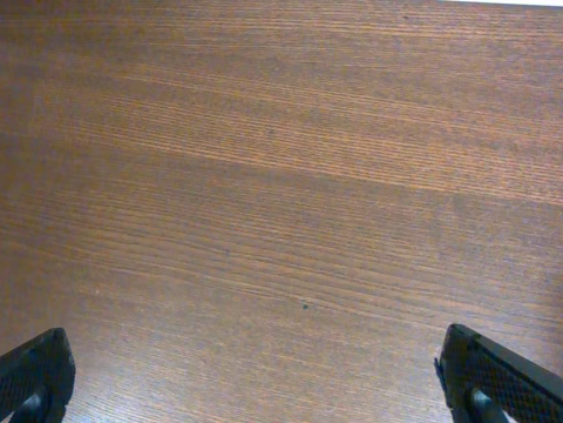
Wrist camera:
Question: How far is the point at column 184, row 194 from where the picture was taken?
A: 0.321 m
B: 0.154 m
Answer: A

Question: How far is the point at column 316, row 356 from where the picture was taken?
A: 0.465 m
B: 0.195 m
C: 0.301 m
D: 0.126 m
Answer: C

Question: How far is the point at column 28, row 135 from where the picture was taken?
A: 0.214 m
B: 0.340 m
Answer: B

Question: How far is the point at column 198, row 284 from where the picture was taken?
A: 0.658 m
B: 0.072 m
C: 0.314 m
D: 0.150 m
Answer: C

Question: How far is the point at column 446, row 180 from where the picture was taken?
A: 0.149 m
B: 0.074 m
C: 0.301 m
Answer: C

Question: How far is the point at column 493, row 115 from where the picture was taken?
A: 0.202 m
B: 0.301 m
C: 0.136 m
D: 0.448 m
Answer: B

